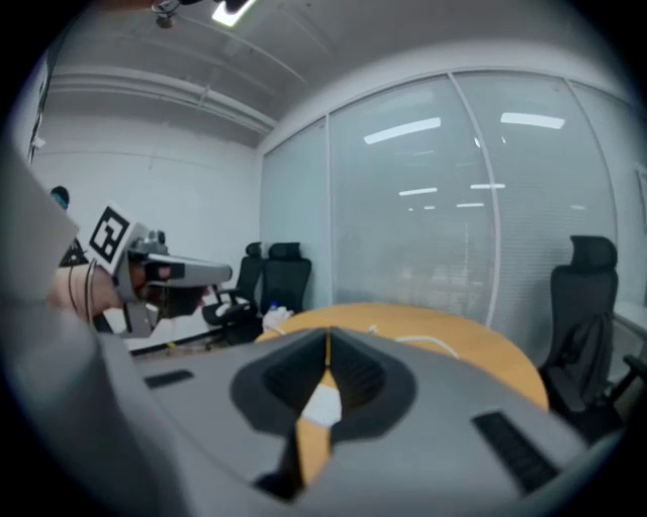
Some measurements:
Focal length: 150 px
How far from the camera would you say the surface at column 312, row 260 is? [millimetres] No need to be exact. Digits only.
1327
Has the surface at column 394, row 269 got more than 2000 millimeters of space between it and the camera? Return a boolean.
false
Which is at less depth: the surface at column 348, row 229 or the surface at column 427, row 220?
surface at column 427, row 220
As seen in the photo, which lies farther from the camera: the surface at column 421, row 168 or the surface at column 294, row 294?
surface at column 294, row 294
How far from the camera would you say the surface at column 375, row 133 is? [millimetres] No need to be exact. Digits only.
897
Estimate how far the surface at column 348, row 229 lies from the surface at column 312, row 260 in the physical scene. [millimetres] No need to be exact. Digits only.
431
